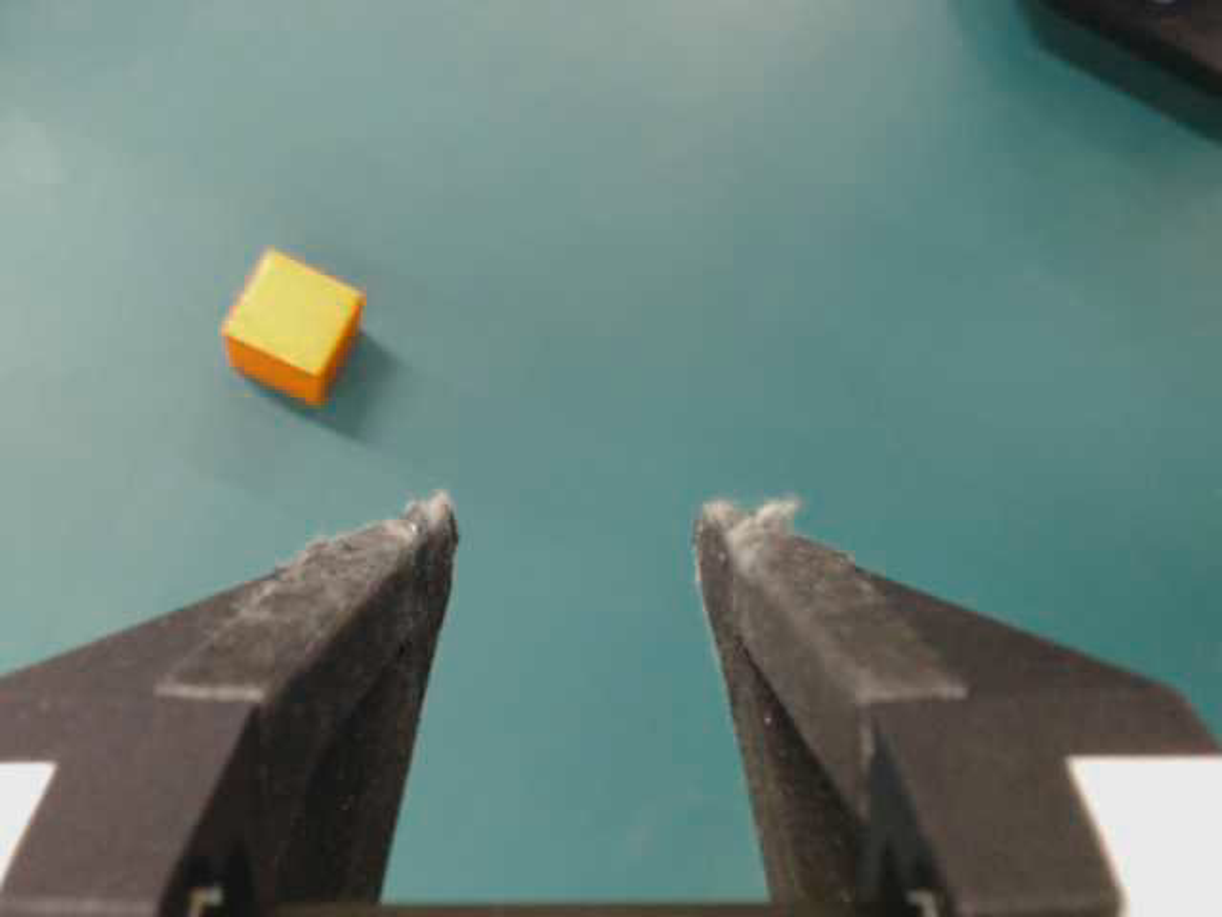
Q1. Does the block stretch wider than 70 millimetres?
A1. no

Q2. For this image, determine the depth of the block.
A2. Around 300 millimetres.

